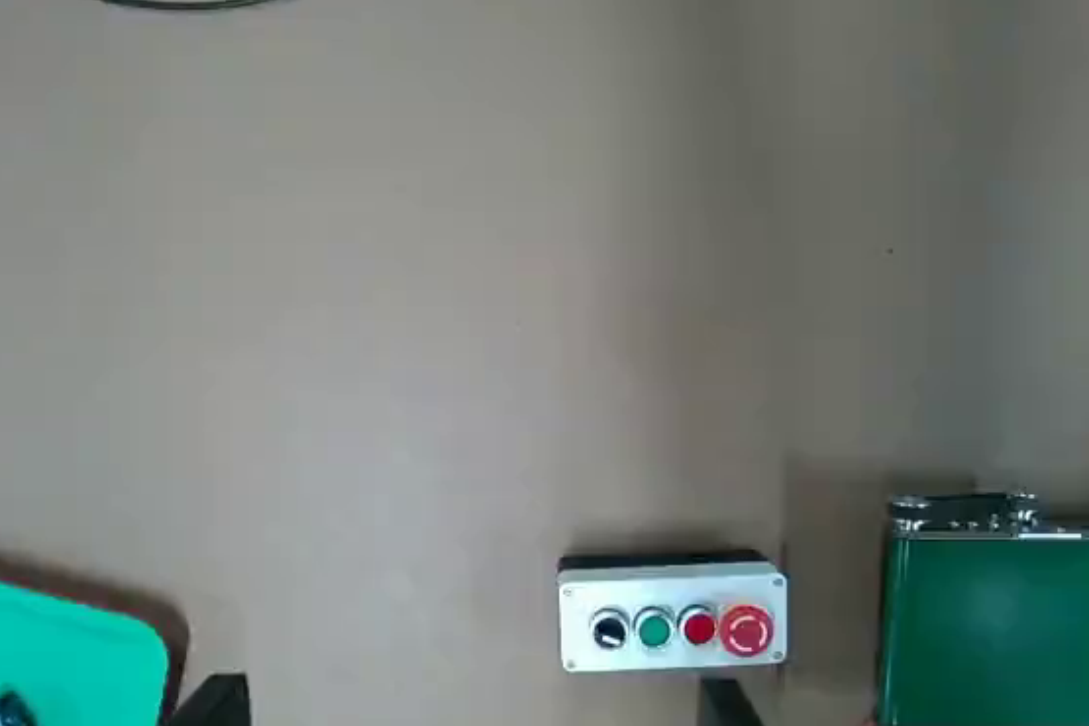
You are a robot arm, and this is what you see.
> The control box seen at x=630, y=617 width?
about 78 mm
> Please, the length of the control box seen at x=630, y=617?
about 169 mm
